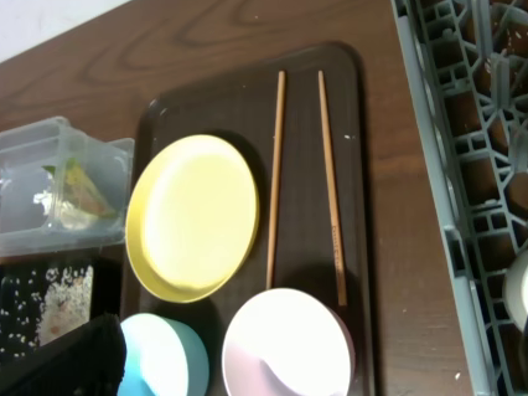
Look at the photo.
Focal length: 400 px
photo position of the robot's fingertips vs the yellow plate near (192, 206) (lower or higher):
lower
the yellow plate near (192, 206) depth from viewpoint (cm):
45.9
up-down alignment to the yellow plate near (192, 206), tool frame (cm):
down 12.6
